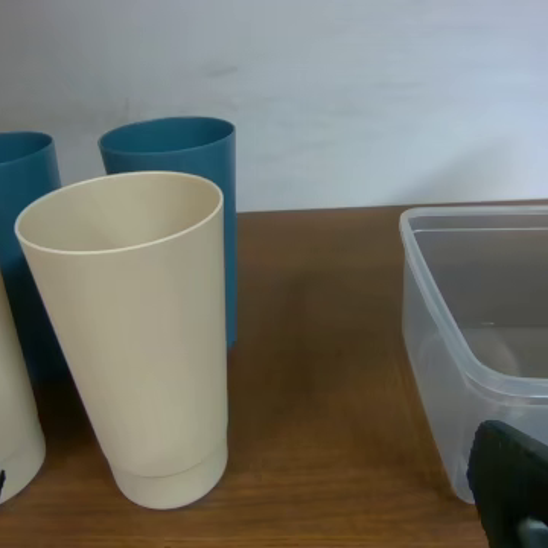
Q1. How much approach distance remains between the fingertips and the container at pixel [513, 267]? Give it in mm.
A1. 260

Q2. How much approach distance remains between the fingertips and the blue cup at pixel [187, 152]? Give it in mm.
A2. 216

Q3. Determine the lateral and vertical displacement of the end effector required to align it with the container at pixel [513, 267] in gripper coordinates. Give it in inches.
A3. 8.0 right, then 3.3 down

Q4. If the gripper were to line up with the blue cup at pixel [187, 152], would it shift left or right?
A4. left

